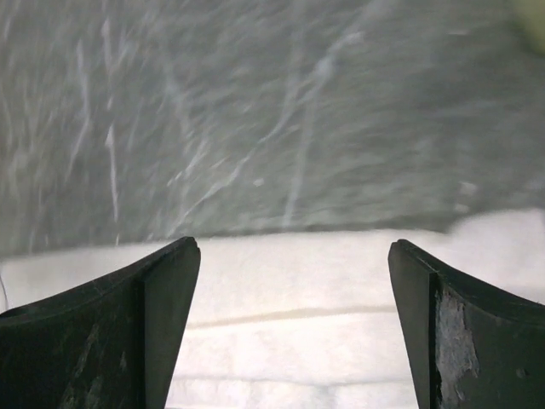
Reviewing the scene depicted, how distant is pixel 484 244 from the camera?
24.1cm

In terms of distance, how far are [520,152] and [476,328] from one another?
219 millimetres

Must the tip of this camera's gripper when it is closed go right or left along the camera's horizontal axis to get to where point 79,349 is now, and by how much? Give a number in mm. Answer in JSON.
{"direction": "left", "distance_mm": 47}

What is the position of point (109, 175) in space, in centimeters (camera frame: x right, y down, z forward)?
(-16.5, -2.9, 39.1)

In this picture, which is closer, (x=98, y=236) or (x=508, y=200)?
(x=508, y=200)

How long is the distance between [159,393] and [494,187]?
0.236m

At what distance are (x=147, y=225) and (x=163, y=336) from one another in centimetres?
26.3

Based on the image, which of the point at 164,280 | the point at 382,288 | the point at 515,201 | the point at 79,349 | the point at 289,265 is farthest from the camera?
the point at 289,265

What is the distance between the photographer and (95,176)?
0.399 meters

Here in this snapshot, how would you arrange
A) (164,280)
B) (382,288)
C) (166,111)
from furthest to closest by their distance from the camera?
(166,111)
(382,288)
(164,280)

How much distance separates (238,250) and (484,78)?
231mm

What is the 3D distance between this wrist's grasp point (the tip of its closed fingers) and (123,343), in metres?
0.073

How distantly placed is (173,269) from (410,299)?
7.8cm

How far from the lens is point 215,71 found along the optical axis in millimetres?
345

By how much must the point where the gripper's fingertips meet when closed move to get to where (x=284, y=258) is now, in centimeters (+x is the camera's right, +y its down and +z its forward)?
(0.2, 2.6, 15.2)

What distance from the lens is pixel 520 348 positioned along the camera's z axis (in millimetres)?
53

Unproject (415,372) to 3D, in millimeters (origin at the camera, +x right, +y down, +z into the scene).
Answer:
(45, 52, 111)

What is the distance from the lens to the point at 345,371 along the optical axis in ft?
0.905

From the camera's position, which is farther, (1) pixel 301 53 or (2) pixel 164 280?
(1) pixel 301 53

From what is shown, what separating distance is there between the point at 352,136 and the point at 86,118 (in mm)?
292

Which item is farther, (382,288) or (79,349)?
(382,288)

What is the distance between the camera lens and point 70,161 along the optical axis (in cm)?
41.7

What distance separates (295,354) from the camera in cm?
29.1

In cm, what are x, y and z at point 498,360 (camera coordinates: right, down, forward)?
(3.9, 2.7, 6.0)

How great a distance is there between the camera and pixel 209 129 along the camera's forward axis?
0.344m

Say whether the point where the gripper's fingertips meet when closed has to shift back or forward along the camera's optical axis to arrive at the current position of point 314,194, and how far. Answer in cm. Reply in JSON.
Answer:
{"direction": "forward", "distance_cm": 14.7}

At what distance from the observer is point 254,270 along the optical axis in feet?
1.017
